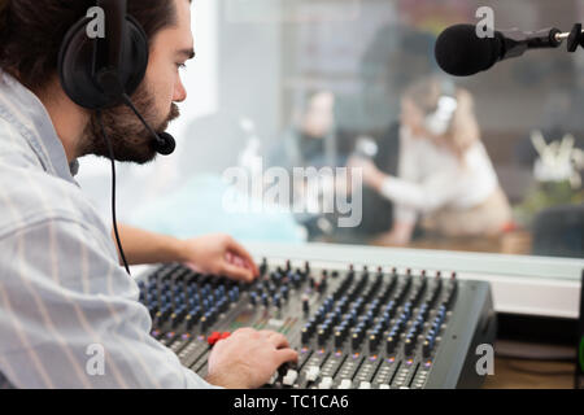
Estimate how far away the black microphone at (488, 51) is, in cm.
71.9
